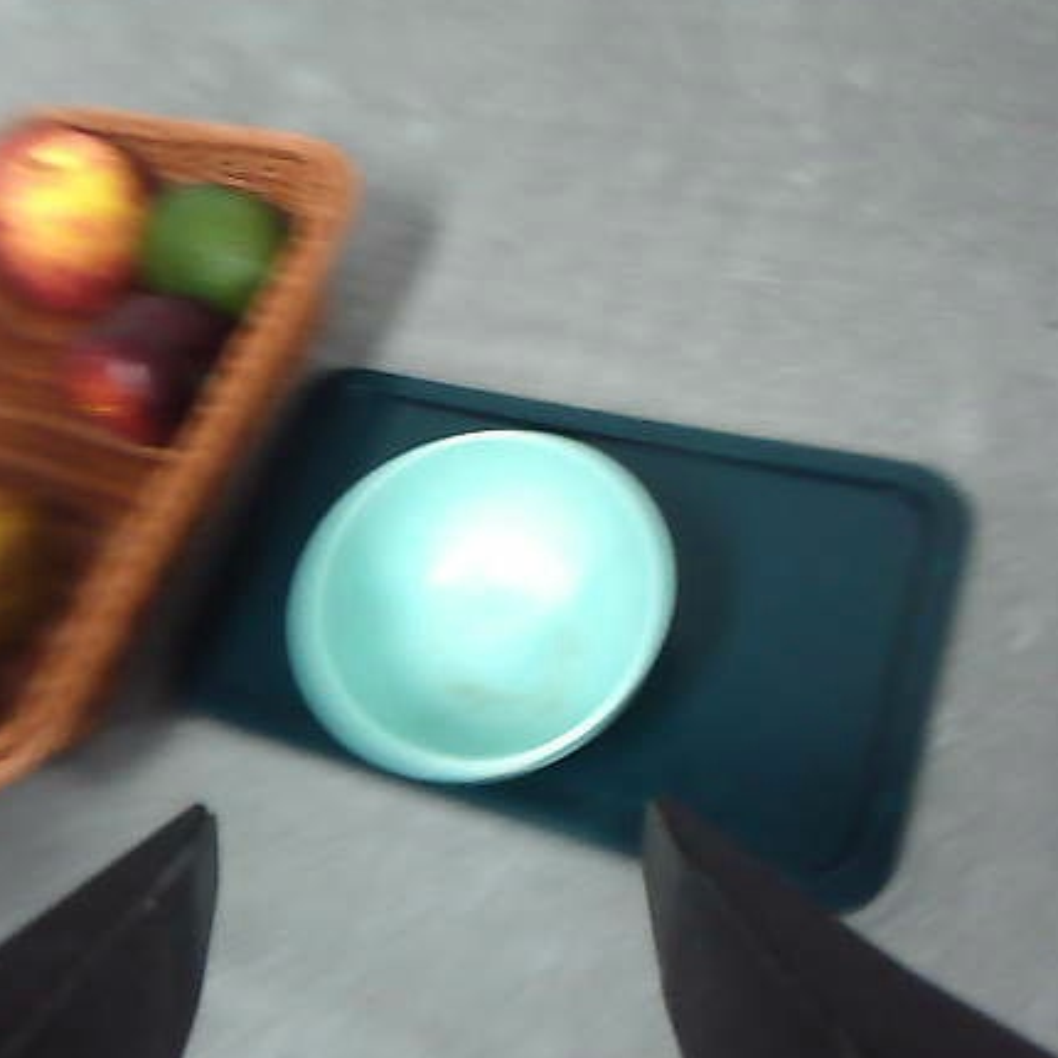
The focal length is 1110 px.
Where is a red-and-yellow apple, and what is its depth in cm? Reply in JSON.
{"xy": [60, 215], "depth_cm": 47.7}
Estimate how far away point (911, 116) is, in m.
0.479
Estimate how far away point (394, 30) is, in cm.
58.3
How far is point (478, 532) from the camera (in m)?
0.415
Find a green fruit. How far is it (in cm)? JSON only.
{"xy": [210, 244], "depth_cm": 45.5}
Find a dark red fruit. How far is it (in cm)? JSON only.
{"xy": [131, 370], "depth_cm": 43.3}
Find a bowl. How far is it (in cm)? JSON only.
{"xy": [483, 601], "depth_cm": 41.8}
